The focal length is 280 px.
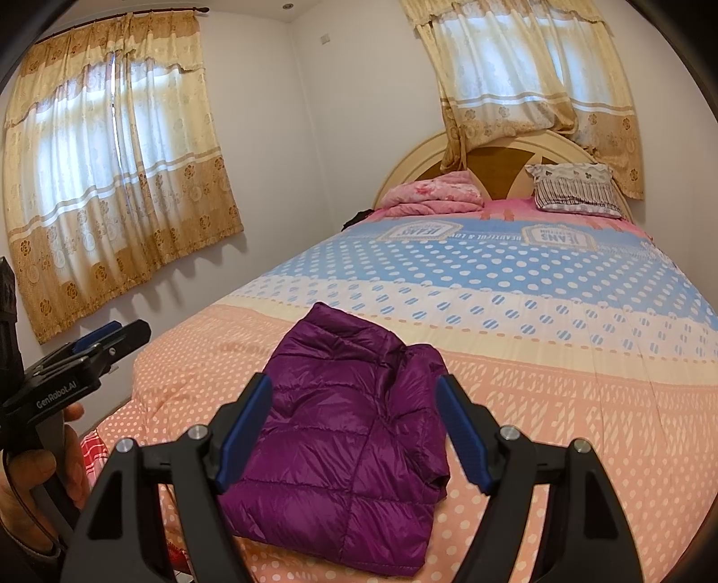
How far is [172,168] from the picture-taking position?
1237mm

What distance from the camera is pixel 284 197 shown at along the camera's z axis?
6.592 ft

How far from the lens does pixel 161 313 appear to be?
1413 millimetres

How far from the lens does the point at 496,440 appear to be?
72mm

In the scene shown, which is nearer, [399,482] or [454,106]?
[399,482]

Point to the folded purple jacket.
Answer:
(346,444)

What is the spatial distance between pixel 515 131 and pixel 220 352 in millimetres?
1923

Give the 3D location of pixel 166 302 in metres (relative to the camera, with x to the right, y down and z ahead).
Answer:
(-1.145, -0.030, 1.430)

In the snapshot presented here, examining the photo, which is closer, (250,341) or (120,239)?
(250,341)

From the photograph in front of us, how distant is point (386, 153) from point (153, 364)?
204.9cm

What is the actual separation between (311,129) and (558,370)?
8.146ft

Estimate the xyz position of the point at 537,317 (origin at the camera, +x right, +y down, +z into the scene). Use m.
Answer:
(0.351, 0.019, 0.433)

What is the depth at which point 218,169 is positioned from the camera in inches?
56.93

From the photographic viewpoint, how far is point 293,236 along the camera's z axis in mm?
2152

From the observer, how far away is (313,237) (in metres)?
2.33

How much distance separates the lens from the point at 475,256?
2.466ft

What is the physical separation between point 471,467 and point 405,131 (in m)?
2.16

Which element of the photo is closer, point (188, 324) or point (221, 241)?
point (188, 324)
